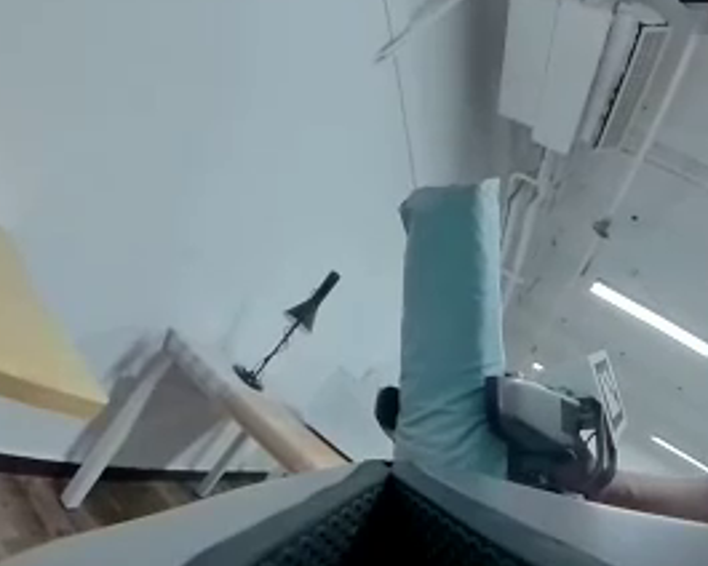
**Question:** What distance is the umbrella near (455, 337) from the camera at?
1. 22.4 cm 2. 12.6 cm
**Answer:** 1. 22.4 cm

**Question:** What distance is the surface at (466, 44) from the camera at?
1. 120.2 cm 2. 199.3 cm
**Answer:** 2. 199.3 cm

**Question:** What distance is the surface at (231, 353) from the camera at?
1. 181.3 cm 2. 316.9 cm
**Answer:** 1. 181.3 cm

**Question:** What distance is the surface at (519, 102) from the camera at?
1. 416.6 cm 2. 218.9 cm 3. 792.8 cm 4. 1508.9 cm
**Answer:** 2. 218.9 cm

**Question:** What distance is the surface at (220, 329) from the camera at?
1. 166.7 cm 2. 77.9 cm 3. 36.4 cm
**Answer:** 1. 166.7 cm

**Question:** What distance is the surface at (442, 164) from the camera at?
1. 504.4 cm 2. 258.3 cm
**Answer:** 2. 258.3 cm

